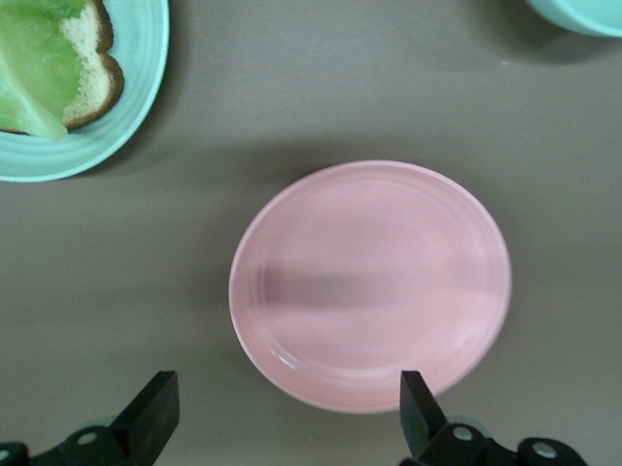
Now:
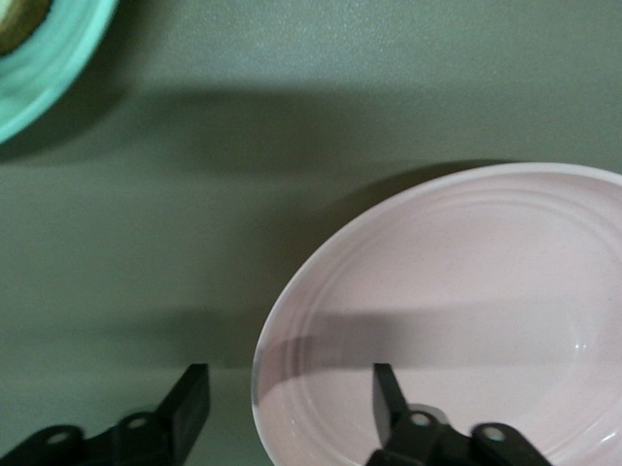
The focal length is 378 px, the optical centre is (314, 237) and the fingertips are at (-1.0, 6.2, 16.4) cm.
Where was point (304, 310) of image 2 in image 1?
[257, 274]
